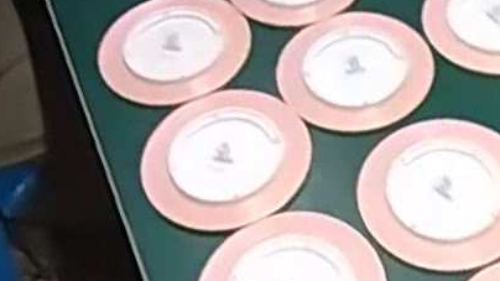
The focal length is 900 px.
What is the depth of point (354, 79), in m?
0.595
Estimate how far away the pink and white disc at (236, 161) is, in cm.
55.0
